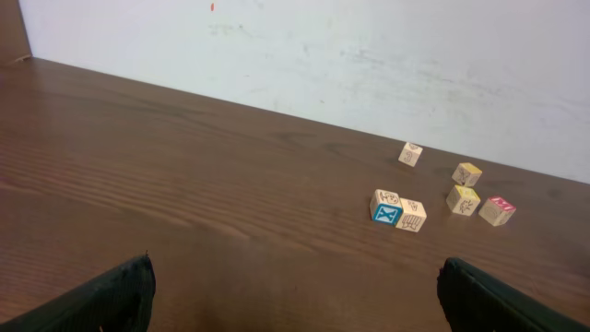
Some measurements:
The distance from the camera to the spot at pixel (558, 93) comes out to 21.8 inches.
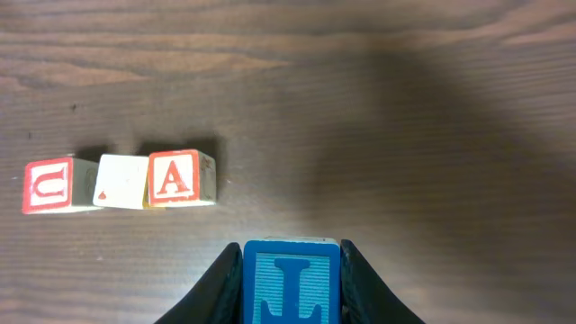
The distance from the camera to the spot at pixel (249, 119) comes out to 7.7 inches.
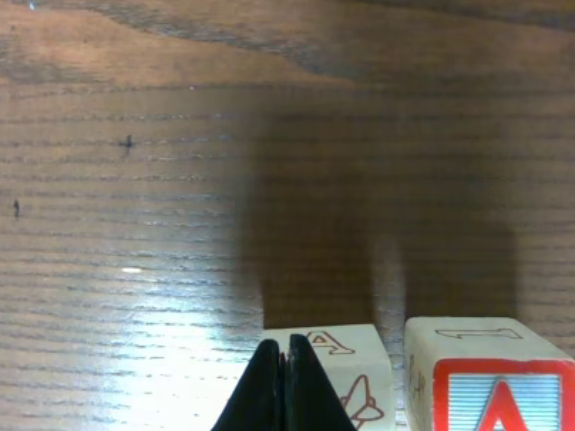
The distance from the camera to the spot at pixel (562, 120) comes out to 4.8 inches.
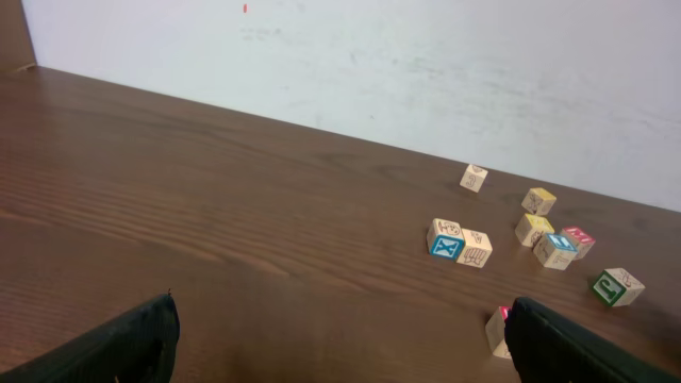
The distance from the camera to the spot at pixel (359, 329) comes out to 11.3 inches.
